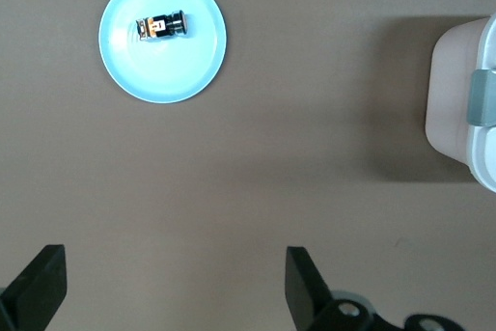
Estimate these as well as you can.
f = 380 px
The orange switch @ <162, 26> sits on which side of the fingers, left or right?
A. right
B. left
B

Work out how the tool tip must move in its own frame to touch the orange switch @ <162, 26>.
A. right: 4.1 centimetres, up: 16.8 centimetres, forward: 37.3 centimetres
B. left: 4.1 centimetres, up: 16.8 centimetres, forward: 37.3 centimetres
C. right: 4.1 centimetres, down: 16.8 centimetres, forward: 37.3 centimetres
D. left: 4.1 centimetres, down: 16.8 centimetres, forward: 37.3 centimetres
B

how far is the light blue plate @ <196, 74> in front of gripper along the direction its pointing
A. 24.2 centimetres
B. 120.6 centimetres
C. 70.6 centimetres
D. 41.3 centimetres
D

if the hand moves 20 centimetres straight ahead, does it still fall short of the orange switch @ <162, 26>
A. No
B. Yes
B

